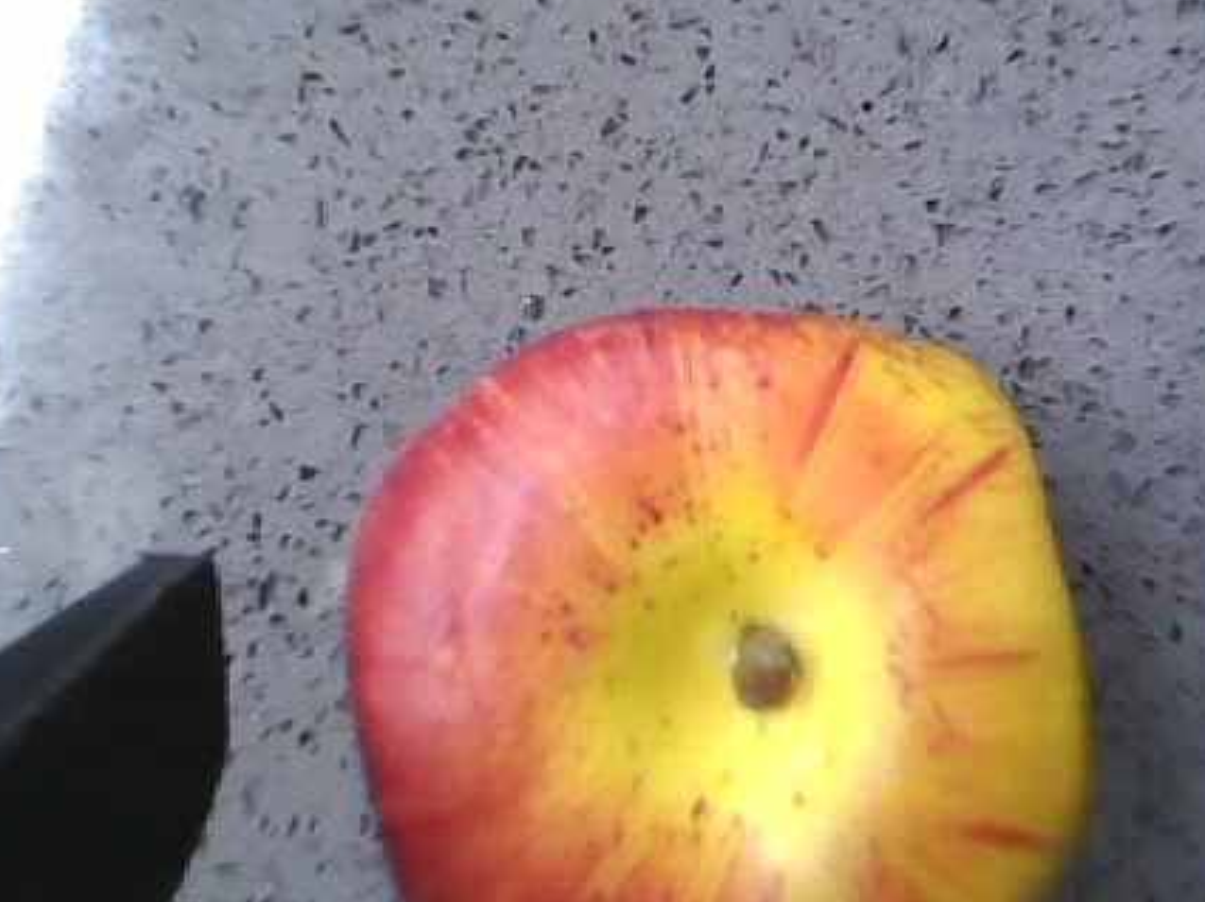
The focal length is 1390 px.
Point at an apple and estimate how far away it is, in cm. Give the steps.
Pixel: (718, 673)
Opposite edges: (352, 675), (1084, 675)
Size in pixels = 1084 − 352 = 732 px
Actual size ≈ 6.1 cm
Depth = focal length × actual size / size in pixels = 1390 × 6.1 / 732 = 11.6 cm
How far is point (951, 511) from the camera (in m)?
0.12
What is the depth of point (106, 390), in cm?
17.5
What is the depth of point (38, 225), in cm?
17.7
